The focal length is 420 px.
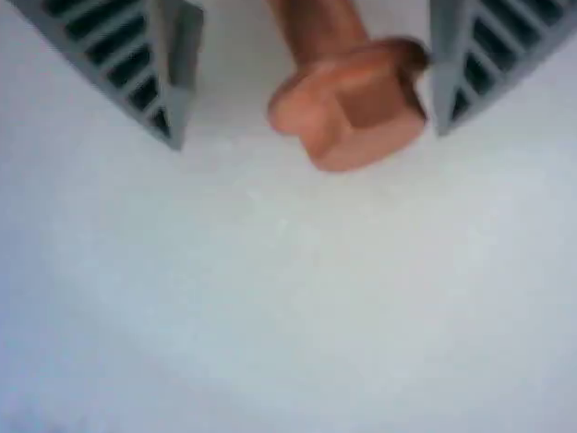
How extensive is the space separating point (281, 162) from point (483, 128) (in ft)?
0.179

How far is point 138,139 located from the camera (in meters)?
0.117

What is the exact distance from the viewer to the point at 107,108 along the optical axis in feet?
0.378

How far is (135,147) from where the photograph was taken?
0.384ft

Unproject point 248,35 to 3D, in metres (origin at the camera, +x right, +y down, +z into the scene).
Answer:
(-0.010, -0.047, 0.110)

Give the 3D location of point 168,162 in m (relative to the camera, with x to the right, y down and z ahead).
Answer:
(-0.034, -0.015, 0.118)

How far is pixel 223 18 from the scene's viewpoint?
0.109 metres

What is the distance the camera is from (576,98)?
0.108 m

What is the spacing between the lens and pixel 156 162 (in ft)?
0.387

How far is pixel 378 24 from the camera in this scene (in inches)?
4.26

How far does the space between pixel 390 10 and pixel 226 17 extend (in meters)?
0.042

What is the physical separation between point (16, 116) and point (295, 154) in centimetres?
7.9

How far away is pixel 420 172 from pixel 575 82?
4.4cm

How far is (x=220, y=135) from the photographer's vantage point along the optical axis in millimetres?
116

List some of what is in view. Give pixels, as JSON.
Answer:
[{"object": "copper bolt", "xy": [351, 104]}]
